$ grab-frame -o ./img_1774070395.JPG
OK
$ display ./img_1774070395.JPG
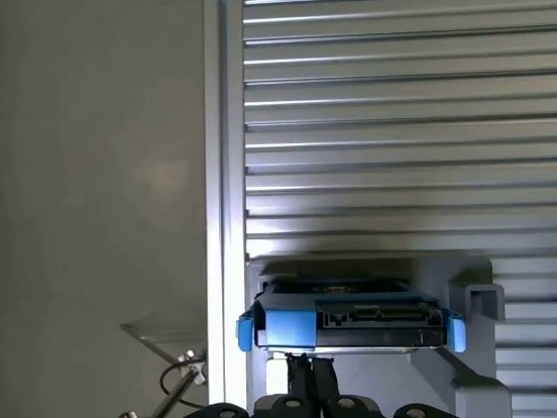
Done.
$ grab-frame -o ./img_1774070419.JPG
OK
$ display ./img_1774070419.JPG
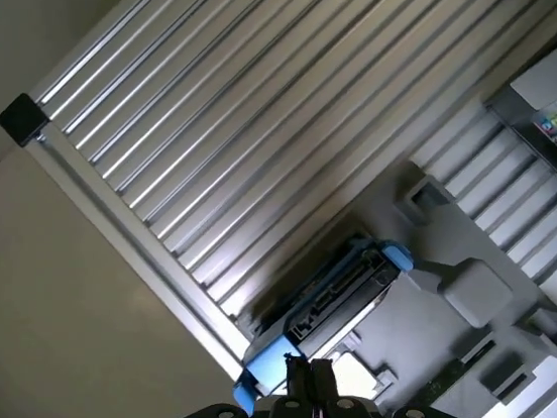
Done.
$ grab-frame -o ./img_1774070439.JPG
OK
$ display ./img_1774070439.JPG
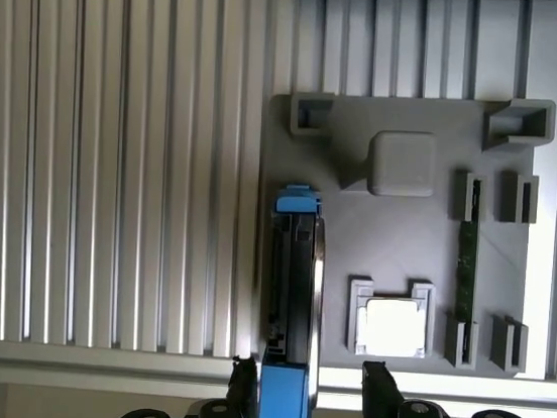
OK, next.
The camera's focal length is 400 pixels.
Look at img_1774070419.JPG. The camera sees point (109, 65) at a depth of 0.39 m.
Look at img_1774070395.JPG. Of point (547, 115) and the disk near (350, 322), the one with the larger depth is point (547, 115).
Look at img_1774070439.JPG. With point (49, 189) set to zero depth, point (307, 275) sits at -0.17 m.
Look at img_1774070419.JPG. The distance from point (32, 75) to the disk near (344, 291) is 1.19 m.
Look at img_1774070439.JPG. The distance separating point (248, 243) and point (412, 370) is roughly 0.17 m.
